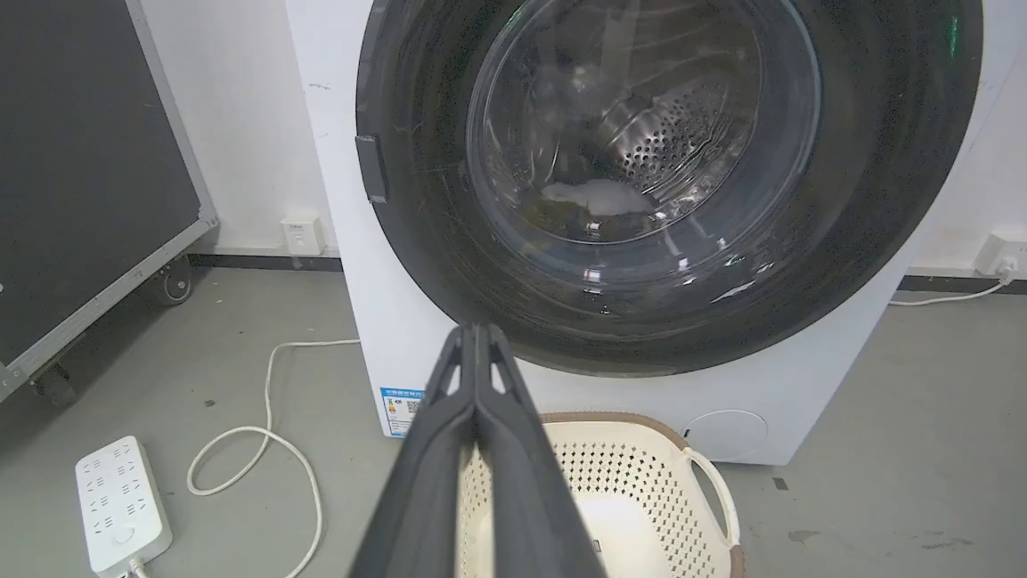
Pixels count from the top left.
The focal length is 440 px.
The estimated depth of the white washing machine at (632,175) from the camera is 45 cm.
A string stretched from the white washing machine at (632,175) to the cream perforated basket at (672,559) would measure 46 cm.
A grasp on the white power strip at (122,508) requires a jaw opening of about 11 cm.
